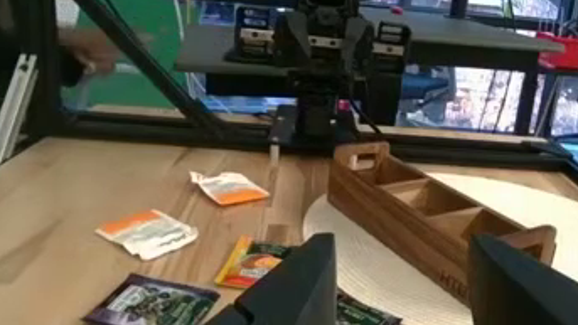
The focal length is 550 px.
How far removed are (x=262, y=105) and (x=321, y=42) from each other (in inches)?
18.90

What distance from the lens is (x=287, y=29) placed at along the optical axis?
55.0 centimetres

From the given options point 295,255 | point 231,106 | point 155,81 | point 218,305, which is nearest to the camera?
point 295,255

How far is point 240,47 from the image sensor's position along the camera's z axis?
0.593m

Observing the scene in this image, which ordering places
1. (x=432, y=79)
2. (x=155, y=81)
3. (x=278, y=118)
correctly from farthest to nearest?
(x=432, y=79) → (x=278, y=118) → (x=155, y=81)

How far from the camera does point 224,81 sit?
101.2 cm

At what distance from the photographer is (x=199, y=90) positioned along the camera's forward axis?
1.047 meters

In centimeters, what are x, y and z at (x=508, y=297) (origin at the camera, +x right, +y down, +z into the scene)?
(3.3, 2.1, 8.0)

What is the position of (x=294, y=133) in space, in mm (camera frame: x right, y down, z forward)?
(10, -40, 767)

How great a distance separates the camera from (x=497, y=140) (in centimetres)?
85.7

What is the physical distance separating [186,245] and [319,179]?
0.219 metres

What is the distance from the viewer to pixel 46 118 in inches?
29.85

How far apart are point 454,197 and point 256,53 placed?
258 millimetres

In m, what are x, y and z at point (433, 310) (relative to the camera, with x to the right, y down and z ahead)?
(0.116, 0.118, 0.425)

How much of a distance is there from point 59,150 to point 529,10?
3472mm

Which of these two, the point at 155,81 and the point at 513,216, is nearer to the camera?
the point at 513,216

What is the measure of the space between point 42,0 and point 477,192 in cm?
58.3

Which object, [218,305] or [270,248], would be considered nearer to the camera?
[218,305]

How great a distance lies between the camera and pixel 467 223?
0.488 metres

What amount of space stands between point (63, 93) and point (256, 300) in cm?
75.4

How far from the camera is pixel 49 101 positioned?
0.752 meters

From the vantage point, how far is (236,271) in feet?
1.526
